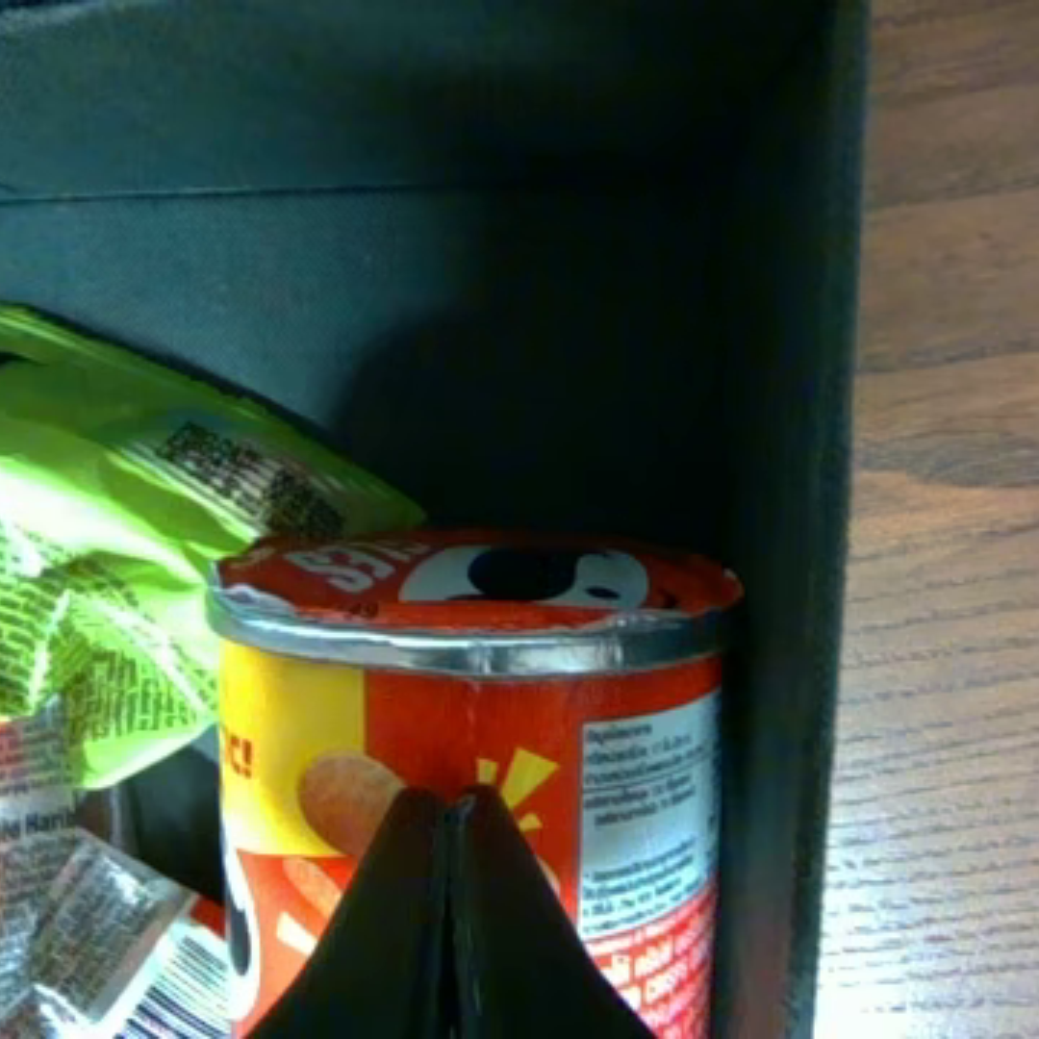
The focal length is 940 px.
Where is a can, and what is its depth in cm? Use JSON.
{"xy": [454, 659], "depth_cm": 9.4}
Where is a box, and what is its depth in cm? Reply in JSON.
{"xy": [466, 217], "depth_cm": 15.3}
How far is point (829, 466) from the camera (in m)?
0.079
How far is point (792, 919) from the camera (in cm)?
9.0
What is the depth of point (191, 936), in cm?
15.3
